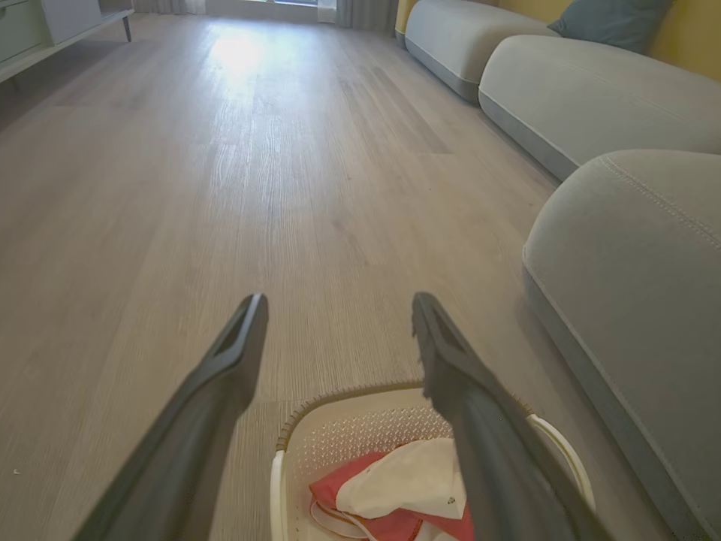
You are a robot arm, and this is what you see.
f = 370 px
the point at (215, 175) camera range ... 99.9 centimeters
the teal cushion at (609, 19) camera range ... 138.4 centimeters
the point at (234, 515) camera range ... 44.0 centimeters
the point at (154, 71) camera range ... 158.8 centimeters
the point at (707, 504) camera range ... 38.7 centimeters
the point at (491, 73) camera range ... 147.8 centimeters
